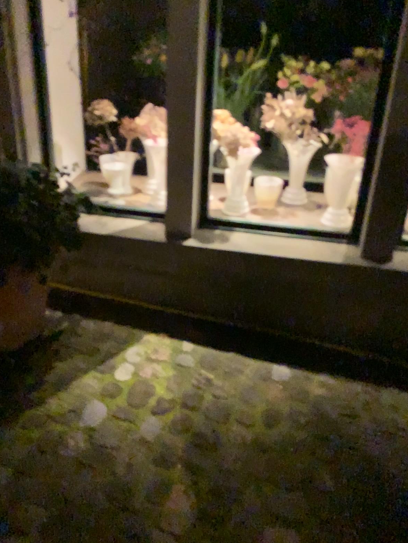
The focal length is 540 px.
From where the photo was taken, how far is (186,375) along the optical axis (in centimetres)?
208

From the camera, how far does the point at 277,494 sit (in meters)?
1.63

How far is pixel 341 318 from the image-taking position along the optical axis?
2.31m

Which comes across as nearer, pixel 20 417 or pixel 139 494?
pixel 139 494

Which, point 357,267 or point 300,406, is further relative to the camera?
point 357,267

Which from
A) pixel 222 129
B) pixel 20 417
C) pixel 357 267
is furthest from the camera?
pixel 222 129

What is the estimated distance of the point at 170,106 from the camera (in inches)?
83.9

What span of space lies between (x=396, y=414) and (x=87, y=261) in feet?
4.72

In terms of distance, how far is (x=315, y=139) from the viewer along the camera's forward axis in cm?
267

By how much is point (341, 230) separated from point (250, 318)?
21.9 inches

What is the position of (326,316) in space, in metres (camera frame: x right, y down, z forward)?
(0.52, 0.19, 2.32)

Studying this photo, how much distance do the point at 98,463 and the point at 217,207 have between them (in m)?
1.21

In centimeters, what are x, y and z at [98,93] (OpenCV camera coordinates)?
(-57, -96, 291)

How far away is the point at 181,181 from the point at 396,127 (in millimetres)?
852

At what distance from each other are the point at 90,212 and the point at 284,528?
1.36 meters

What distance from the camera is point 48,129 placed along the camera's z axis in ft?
7.91

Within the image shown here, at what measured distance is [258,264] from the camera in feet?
7.42

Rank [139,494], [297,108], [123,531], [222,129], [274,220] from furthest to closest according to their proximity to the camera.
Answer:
1. [297,108]
2. [274,220]
3. [222,129]
4. [139,494]
5. [123,531]

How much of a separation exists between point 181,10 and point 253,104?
109 cm

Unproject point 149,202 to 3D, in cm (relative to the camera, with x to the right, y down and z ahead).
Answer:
(-29, -37, 291)

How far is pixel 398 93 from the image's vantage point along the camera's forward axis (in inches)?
77.4

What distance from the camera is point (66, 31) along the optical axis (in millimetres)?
2212

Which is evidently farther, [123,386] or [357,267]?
[357,267]
